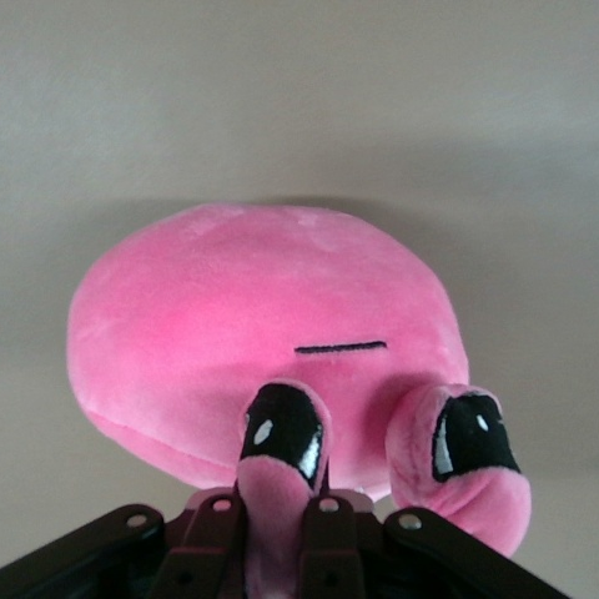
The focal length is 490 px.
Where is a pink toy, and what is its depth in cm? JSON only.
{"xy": [256, 346], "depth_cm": 20.3}
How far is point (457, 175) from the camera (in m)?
0.322
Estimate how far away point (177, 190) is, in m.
0.310
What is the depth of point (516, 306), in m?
0.355
